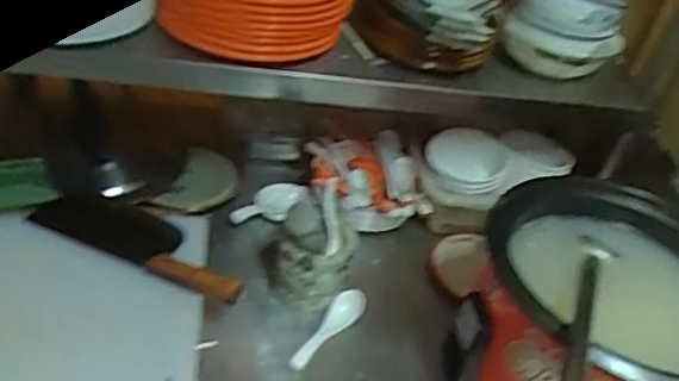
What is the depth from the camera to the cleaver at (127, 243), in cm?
90.9
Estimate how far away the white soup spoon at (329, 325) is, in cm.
91.6
